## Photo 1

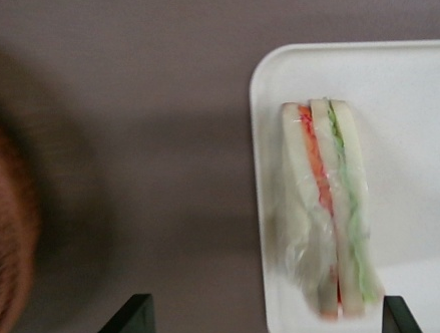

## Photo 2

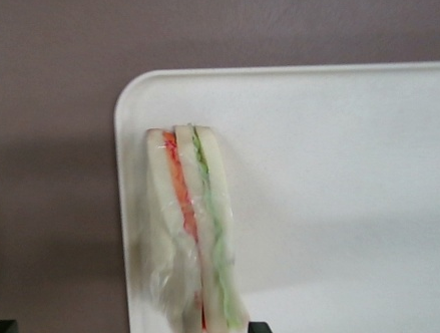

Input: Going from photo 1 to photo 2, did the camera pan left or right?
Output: right
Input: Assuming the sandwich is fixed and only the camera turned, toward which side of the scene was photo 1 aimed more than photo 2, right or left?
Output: left
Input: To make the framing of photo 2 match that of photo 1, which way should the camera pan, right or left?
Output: left
